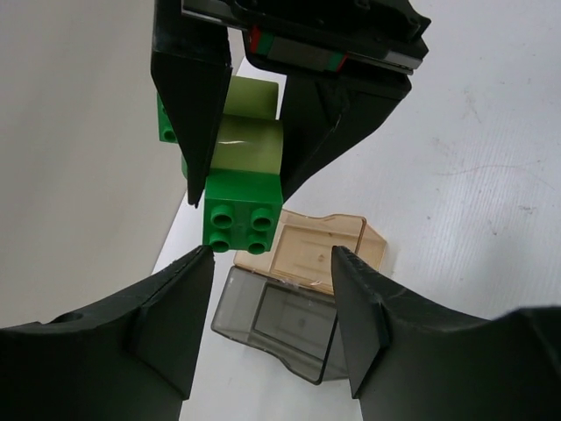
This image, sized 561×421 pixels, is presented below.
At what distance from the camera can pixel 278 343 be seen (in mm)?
413

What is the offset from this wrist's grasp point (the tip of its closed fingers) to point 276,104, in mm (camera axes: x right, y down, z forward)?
(3, -65, 3)

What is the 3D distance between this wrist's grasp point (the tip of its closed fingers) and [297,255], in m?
0.30

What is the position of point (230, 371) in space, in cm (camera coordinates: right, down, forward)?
(-6.9, 20.3, 44.4)

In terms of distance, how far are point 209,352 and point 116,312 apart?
437mm

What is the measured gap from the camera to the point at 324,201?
1.480 ft

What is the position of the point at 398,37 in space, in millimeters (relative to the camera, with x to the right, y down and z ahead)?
(37, -58, 110)

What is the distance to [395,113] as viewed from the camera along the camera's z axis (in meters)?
0.43

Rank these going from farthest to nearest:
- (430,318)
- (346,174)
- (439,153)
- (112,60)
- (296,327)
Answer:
(112,60) > (346,174) > (296,327) > (439,153) > (430,318)

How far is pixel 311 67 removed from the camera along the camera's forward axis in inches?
4.21

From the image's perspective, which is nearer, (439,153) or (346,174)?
(439,153)

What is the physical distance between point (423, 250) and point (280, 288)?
0.18 metres

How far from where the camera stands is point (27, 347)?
0.04 m

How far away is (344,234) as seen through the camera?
41.4 centimetres

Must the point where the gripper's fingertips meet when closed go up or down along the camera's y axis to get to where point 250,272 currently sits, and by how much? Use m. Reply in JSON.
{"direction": "down", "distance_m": 0.050}

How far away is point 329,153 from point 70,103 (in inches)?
19.60

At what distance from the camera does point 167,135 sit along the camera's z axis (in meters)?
0.19

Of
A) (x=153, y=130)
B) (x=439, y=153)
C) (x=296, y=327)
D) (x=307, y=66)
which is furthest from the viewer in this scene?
(x=153, y=130)

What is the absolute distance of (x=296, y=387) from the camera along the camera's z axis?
38.1 cm

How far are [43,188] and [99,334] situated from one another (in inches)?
20.76

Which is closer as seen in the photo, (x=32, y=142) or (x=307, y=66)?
(x=307, y=66)

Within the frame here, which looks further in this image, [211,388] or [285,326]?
[211,388]

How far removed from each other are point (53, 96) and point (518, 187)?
1.913ft

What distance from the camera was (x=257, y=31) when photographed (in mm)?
95

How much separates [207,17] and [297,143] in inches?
2.67

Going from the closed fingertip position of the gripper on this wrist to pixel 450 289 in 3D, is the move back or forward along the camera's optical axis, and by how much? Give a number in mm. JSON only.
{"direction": "forward", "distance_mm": 173}

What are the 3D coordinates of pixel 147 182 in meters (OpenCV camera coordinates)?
(-0.237, -0.057, 0.599)
